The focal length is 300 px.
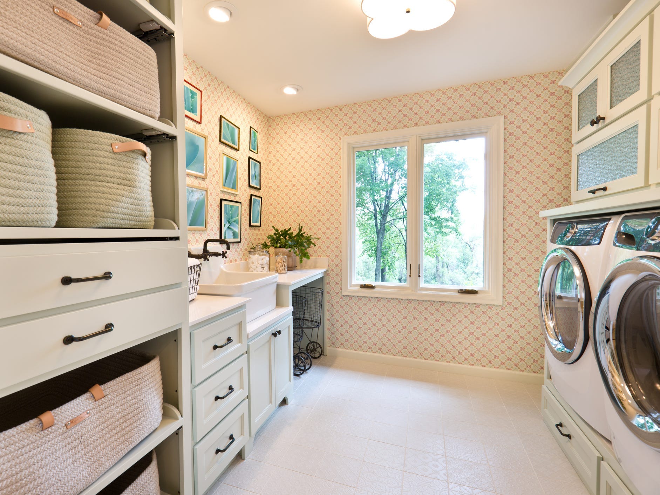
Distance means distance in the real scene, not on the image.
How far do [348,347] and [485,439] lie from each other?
142 centimetres

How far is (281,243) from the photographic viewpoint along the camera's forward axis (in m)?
2.75

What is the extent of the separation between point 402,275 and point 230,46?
227 cm

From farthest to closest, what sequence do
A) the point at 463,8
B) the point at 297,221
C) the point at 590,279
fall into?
the point at 297,221
the point at 463,8
the point at 590,279

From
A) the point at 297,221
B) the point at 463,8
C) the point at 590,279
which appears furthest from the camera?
the point at 297,221

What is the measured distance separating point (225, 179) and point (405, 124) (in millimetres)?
1662

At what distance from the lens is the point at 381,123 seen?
9.18 feet

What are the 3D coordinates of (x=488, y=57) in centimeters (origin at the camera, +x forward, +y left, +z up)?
(215, -114, 137)

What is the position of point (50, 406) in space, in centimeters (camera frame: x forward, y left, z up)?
(106, 98, -56)

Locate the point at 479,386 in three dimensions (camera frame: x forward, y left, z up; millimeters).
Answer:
(2424, -1207, -1121)

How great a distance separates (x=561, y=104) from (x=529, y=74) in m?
0.34

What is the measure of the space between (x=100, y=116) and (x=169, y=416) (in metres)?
1.11

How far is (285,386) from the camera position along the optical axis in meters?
2.09

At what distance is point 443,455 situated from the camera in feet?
5.46

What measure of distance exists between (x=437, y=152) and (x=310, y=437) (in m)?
2.46

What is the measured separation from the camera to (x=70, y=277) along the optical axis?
30.5 inches

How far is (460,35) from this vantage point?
1.90 metres

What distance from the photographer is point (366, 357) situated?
2912 millimetres

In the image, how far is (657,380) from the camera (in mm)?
990

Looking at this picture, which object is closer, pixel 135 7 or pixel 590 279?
pixel 135 7

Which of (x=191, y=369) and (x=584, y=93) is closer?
(x=191, y=369)

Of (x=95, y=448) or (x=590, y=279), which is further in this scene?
(x=590, y=279)

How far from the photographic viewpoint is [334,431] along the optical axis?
72.9 inches
